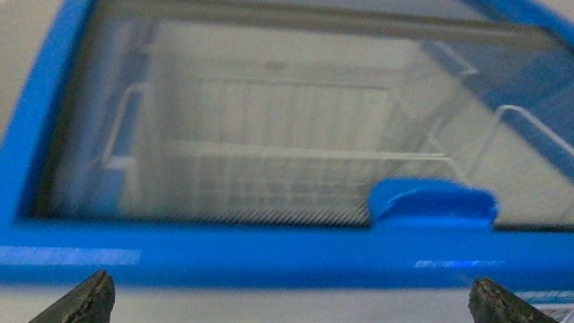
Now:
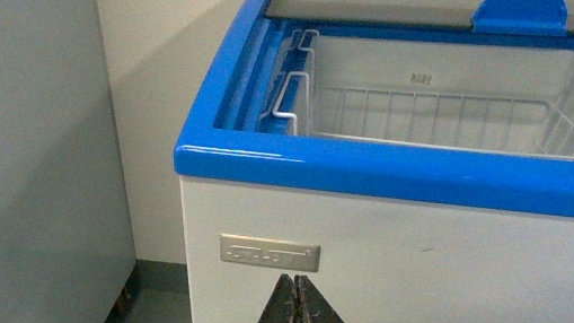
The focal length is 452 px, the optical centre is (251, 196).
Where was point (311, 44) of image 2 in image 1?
[155, 40]
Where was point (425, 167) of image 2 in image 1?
[275, 258]
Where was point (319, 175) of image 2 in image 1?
[157, 276]
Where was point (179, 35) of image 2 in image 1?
out of view
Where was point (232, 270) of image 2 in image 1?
out of view
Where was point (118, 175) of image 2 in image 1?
out of view
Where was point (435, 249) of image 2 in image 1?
out of view
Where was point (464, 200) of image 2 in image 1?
[316, 285]
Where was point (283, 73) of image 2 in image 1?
[121, 88]
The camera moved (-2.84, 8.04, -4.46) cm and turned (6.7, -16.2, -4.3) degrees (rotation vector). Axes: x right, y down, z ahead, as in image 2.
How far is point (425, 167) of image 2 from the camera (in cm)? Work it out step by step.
Same point in image 1: (275, 258)
Lens distortion: small
With the camera's turn undone = (275, 258) rotated by (-6.7, 16.2, 4.3) degrees = (404, 325)
Shift in y = 325 − 167 = 158 px
Pixels from centre = 325 − 196 = 129 px
Depth = (focal length × move down − pixels from centre × move ahead) ÷ shift = (452 × 8.04 − 129 × (-4.46)) ÷ 158 = (3634.08 − (-575.34)) ÷ 158 = 4209.42 ÷ 158 = 26.6 cm
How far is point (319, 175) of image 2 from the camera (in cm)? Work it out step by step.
Same point in image 1: (157, 276)
Lens distortion: small
With the camera's turn undone = (157, 276) rotated by (-6.7, 16.2, 4.3) degrees = (278, 327)
Shift in y = 327 − 175 = 152 px
Pixels from centre = 327 − 196 = 131 px
Depth = (focal length × move down − pixels from centre × move ahead) ÷ shift = (452 × 8.04 − 131 × (-4.46)) ÷ 152 = (3634.08 − (-584.26)) ÷ 152 = 4218.34 ÷ 152 = 27.8 cm
